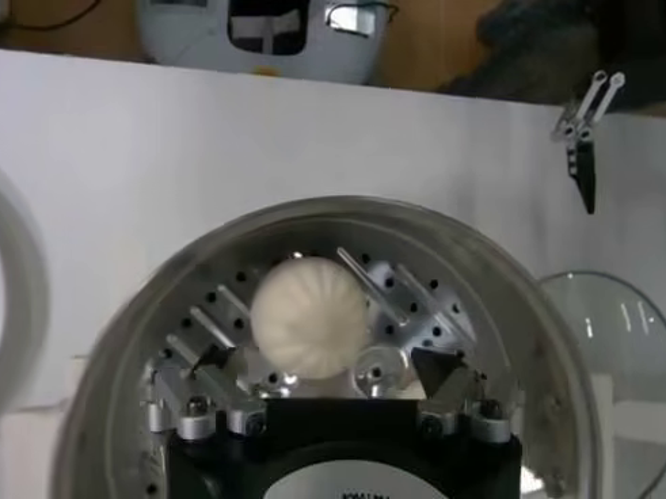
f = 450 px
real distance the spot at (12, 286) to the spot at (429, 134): 17.2 inches
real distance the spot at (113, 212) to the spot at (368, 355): 10.8 inches
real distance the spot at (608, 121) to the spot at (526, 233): 6.8 inches
